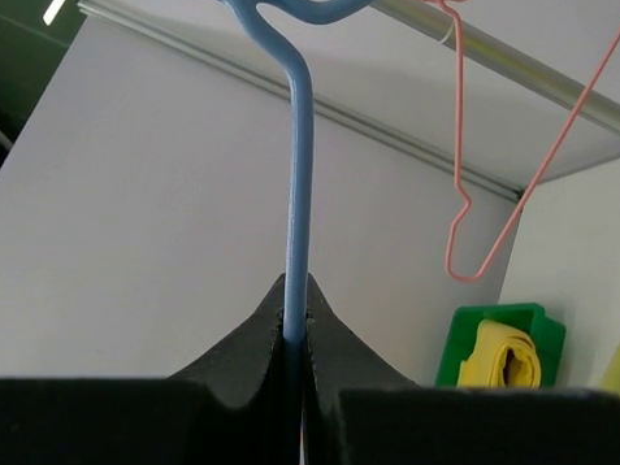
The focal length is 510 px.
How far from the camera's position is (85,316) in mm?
875

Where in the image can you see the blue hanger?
(297, 179)

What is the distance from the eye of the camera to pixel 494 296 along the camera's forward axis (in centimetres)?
103.4

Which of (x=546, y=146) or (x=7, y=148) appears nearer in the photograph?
(x=546, y=146)

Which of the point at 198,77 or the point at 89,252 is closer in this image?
the point at 89,252

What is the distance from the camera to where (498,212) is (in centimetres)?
106.9

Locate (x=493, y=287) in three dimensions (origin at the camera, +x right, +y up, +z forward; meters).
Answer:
(0.372, -0.111, 1.040)

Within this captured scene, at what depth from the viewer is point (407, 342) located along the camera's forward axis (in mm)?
988

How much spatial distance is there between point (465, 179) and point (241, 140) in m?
0.47

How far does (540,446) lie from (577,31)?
0.71 m

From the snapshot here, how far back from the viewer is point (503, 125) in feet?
2.82

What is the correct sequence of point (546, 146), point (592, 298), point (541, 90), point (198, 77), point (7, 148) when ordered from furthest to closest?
1. point (7, 148)
2. point (198, 77)
3. point (546, 146)
4. point (592, 298)
5. point (541, 90)

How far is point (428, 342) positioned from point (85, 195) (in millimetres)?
696

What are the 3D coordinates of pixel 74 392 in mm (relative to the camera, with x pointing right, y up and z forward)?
(-16, -11, 34)

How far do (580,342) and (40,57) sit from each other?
199.3cm

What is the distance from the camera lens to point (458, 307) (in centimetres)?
102.0

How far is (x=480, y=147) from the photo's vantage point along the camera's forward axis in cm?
96.2

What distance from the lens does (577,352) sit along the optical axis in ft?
2.38
